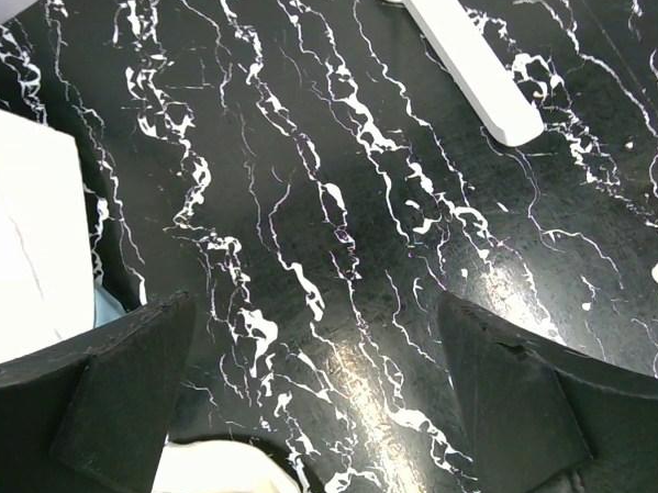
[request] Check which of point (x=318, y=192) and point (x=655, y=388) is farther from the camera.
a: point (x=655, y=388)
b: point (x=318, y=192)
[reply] b
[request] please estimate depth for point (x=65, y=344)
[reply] 4 in
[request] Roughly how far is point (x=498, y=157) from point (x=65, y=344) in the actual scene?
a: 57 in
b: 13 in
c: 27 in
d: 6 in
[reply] b
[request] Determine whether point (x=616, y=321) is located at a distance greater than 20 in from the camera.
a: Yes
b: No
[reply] b
